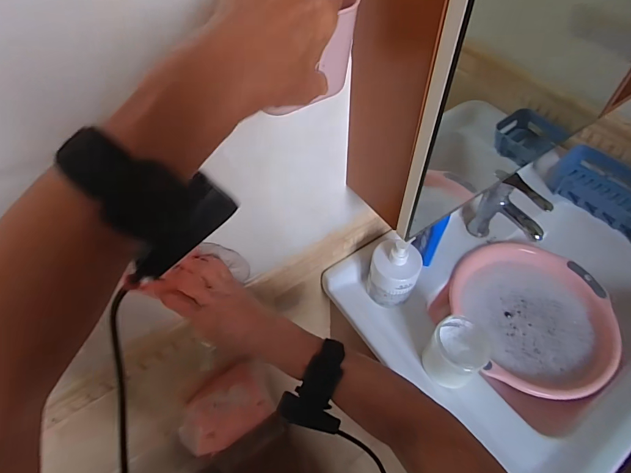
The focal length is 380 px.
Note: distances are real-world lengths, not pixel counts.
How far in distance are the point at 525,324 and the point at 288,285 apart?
1.560ft

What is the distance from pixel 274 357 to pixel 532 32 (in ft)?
3.553

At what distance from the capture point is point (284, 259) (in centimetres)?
65.0

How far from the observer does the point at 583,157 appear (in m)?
0.961

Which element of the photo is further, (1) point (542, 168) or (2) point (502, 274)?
(1) point (542, 168)

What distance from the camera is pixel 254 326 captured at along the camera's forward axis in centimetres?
44.4

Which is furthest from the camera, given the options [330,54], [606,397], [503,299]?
[503,299]

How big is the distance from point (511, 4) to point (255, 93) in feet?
3.748

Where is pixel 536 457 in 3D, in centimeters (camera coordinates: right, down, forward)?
(34.0, 33.9, 59.5)

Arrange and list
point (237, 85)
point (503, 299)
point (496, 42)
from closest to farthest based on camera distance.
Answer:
1. point (237, 85)
2. point (503, 299)
3. point (496, 42)

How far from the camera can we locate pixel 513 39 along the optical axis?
1040 millimetres

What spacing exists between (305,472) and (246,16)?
50.94 inches

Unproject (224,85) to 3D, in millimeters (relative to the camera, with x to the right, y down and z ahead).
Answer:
(-48, -81, 197)

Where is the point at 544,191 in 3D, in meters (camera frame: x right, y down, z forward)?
(0.587, -0.117, 0.953)

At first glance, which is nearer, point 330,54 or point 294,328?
point 330,54

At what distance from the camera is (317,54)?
0.749ft

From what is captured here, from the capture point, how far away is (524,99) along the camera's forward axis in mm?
1061

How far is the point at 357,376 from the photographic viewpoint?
424mm

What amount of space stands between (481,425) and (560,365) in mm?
208

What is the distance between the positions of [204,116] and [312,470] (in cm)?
126.5

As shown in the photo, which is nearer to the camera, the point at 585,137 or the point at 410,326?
the point at 410,326

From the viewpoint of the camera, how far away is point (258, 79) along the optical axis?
0.668ft

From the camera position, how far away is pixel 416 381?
626mm
